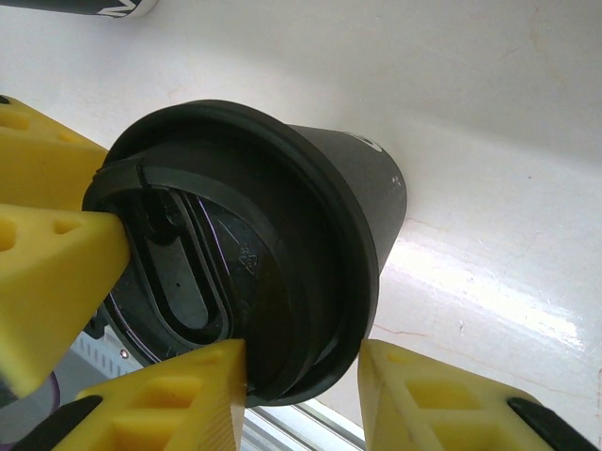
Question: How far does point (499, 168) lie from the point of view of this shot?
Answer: ~16.1 cm

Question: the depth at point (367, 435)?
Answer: ~8.4 cm

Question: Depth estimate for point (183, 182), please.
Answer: ~7.9 cm

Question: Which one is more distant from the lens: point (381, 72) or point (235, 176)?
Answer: point (381, 72)

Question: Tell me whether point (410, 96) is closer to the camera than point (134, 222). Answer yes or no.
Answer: no

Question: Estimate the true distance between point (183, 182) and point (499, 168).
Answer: ~14.0 cm

